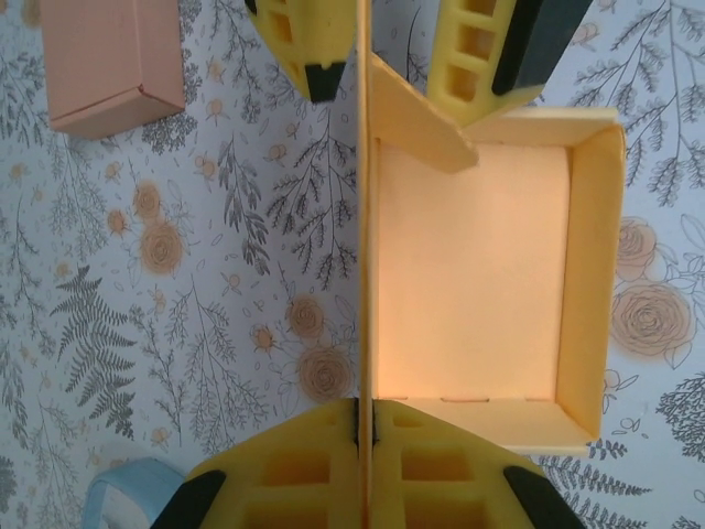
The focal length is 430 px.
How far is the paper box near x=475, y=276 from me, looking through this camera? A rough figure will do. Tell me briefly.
The depth is 23 centimetres.
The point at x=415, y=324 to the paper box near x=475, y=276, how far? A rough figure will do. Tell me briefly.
They're about 4 centimetres apart.
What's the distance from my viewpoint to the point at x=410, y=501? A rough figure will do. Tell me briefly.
Around 6 centimetres.
